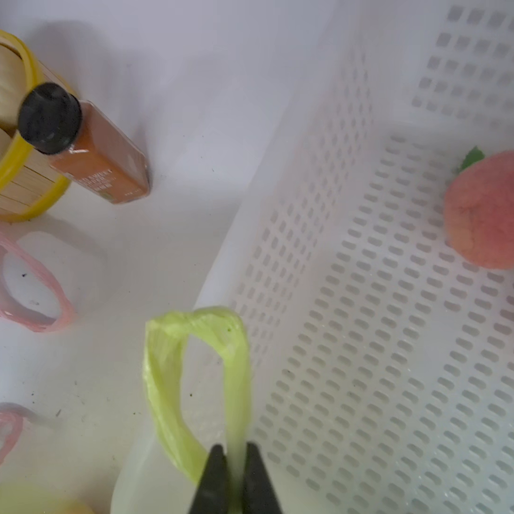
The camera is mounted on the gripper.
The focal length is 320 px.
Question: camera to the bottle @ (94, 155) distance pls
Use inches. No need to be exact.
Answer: 9 in

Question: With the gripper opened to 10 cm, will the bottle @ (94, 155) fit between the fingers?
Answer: yes

